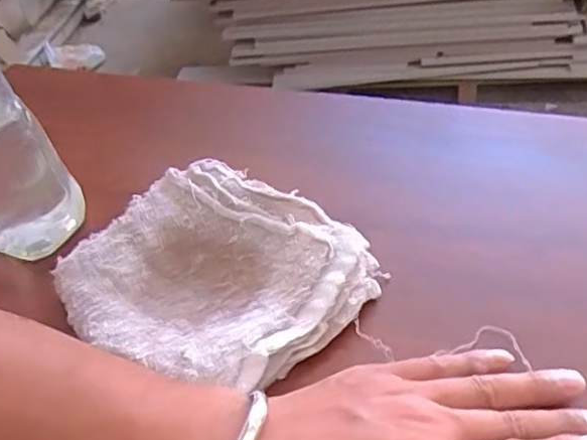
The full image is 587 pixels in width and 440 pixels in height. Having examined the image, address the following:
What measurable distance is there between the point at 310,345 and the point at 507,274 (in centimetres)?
12.3

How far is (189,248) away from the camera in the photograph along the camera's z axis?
1.288ft

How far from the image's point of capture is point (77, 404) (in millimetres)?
278

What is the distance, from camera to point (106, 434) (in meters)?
0.269

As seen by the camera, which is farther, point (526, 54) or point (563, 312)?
point (526, 54)

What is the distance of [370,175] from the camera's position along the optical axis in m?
0.436

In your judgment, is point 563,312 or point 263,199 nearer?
point 563,312

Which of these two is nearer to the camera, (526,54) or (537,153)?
(537,153)

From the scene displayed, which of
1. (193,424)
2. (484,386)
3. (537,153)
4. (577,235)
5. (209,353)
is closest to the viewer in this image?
(193,424)

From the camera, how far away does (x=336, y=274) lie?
0.354 meters

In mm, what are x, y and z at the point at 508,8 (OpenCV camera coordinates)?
(619, -608, 1820)

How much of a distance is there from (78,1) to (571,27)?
162.1cm

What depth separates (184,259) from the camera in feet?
1.282

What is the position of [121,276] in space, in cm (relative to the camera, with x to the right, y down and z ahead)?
(-10.4, 3.4, 37.4)

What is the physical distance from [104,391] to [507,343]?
209mm

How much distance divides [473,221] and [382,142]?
3.72 inches

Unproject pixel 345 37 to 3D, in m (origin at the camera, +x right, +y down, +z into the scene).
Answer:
(0.154, -0.538, 1.853)

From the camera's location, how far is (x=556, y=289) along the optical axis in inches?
13.98

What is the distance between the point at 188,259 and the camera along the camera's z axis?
391mm

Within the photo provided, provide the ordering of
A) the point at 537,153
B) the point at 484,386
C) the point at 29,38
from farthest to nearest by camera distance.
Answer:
1. the point at 29,38
2. the point at 537,153
3. the point at 484,386

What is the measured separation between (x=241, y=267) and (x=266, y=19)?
1.562 metres

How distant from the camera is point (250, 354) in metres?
0.324

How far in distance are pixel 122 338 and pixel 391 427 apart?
164 mm
